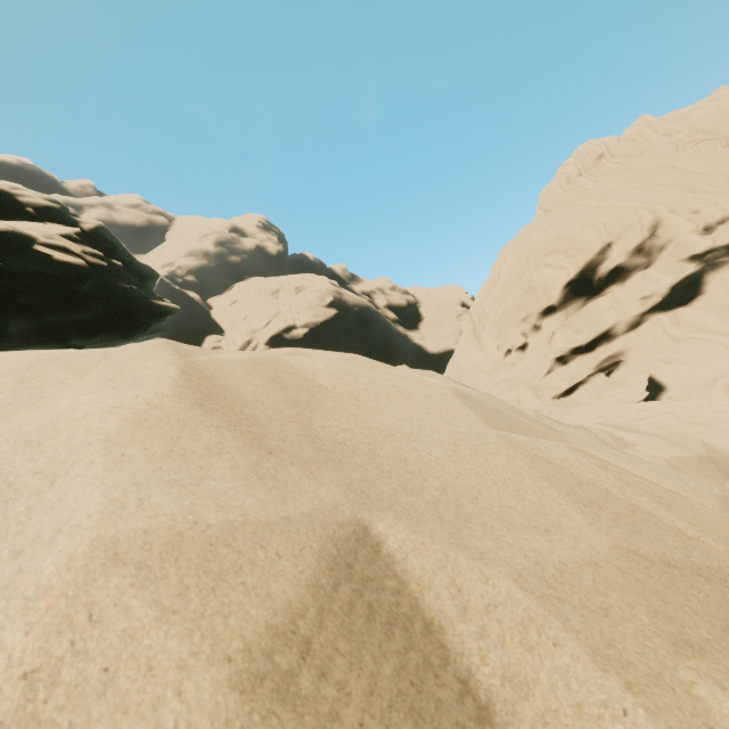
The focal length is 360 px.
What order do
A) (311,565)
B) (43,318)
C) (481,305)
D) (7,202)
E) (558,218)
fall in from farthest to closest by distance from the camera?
1. (481,305)
2. (558,218)
3. (7,202)
4. (43,318)
5. (311,565)

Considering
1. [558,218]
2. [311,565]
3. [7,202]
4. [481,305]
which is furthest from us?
[481,305]

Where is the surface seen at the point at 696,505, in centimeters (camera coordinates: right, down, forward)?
(102, 43, 112)

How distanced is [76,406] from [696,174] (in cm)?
4515

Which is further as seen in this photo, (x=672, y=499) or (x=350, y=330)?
(x=350, y=330)

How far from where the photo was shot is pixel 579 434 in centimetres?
227

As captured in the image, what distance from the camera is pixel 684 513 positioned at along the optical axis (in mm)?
1046

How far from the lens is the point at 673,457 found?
3098mm

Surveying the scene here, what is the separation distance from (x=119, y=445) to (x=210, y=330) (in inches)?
2629

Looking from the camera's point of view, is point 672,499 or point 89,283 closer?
point 672,499

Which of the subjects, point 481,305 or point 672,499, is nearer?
point 672,499

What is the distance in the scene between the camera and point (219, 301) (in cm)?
6619

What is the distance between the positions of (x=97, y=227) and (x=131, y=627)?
1937 cm

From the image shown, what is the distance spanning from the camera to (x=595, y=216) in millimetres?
29156

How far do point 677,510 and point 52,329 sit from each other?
13506 millimetres

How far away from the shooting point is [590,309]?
28.2m

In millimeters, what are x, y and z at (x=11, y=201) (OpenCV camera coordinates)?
(-13473, -6247, 13930)

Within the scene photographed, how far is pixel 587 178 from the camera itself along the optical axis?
129 ft

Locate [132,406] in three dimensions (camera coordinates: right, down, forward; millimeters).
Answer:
(-519, 93, 815)

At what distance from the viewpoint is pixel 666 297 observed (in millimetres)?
26859

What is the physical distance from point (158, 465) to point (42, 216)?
1913cm

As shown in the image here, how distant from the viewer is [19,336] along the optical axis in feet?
33.1

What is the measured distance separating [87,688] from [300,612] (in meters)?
0.21
